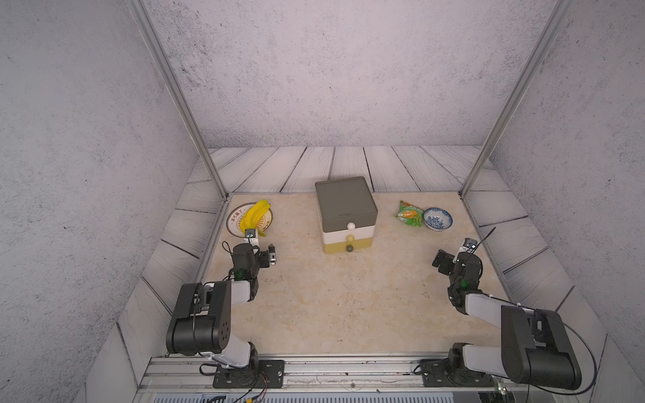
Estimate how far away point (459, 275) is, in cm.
72.7
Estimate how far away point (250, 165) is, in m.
1.15
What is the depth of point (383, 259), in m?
1.00
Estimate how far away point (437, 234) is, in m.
1.08
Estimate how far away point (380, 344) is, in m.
0.80
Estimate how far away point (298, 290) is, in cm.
92.4
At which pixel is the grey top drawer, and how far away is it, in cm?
(345, 204), 91.1 cm
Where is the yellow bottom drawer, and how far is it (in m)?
(350, 246), 0.998 m
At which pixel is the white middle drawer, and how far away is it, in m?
(360, 233), 0.945 m
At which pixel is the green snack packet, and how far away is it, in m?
(410, 214), 1.083 m
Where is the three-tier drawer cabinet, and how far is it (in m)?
(347, 208), 0.896 m
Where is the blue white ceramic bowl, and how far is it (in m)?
(434, 218), 1.117 m
